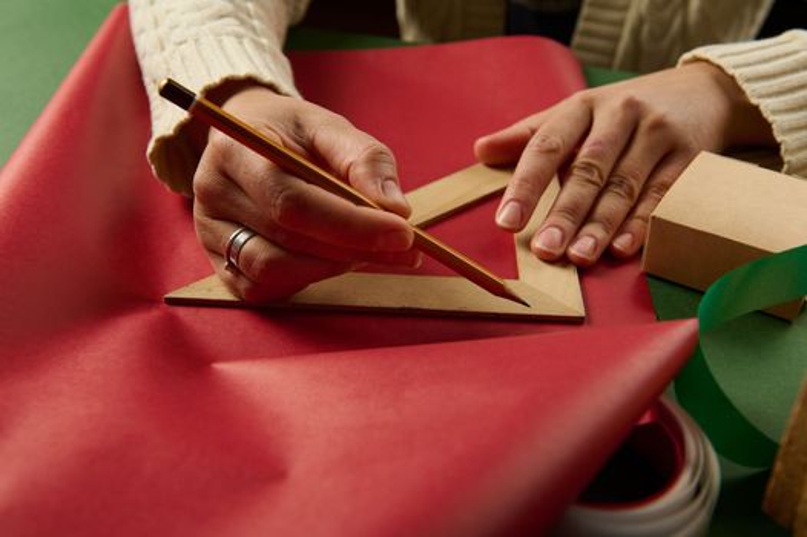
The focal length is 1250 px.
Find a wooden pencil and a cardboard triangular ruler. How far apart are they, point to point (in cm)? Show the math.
Wooden pencil: at (329, 183), depth ≈ 51.2 cm
Cardboard triangular ruler: at (433, 290), depth ≈ 54.5 cm
Offset in the image plane ≈ 6.2 cm
Depth offset = 54.5 - 51.2 = 3.3 cm
Distance = √(offset in the image plane² + depth offset²) = √(6.2² + 3.3²) = 7.0 cm
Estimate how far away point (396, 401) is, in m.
0.45
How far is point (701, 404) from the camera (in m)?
0.49
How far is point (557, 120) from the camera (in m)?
0.62
